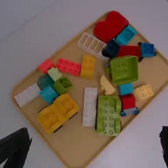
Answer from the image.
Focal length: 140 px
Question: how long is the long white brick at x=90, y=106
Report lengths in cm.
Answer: Looks like 9.7 centimetres.

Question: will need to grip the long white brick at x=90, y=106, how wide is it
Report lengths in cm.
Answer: 3.3 centimetres, roughly.

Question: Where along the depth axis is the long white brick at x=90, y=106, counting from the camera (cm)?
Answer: Somewhere near 34.4 centimetres.

